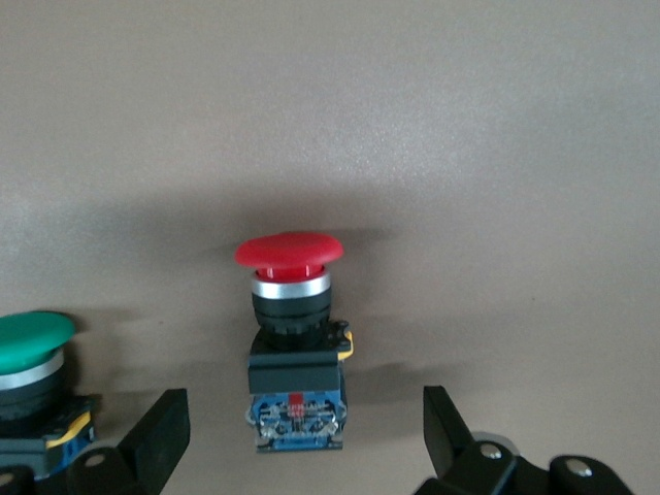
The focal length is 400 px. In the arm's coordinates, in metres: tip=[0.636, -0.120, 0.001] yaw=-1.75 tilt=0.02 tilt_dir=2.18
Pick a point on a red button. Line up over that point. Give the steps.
Red button: at (290, 257)
Spot straight below the gripper: (306, 394)
Gap right in the picture ≈ -0.003 m
Gap up in the picture ≈ 0.059 m
Picture right, in the arm's axes = (cos(yaw), sin(yaw)) = (cos(-1.75), sin(-1.75)) = (-0.178, -0.984)
Picture up, in the arm's axes = (-sin(yaw), cos(yaw)) = (0.984, -0.178)
Move = gap right × picture right + gap up × picture up = -0.003 × (-0.178, -0.984) + 0.059 × (0.984, -0.178) = (0.059, -0.008) m
Target = tip + move = (0.636, -0.120) + (0.059, -0.008) = (0.695, -0.128) m
Distance to move = √(0.059² + (-0.008)²) = 0.060 m
Already lined up (within 0.02 m)? 0.060 ≥ 0.02, so no
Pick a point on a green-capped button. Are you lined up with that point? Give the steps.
Green-capped button: at (31, 335)
Spot straight below the gripper: (306, 394)
Gap right in the picture ≈ -0.103 m
Gap up in the picture ≈ 0.030 m
Picture right, in the arm's axes = (cos(yaw), sin(yaw)) = (cos(-1.75), sin(-1.75)) = (-0.178, -0.984)
Picture up, in the arm's axes = (-sin(yaw), cos(yaw)) = (0.984, -0.178)
Move = gap right × picture right + gap up × picture up = -0.103 × (-0.178, -0.984) + 0.030 × (0.984, -0.178) = (0.048, 0.096) m
Target = tip + move = (0.636, -0.120) + (0.048, 0.096) = (0.684, -0.024) m
Distance to move = √(0.048² + 0.096²) = 0.107 m
Lined up (within 0.02 m)? 0.107 ≥ 0.02, so no
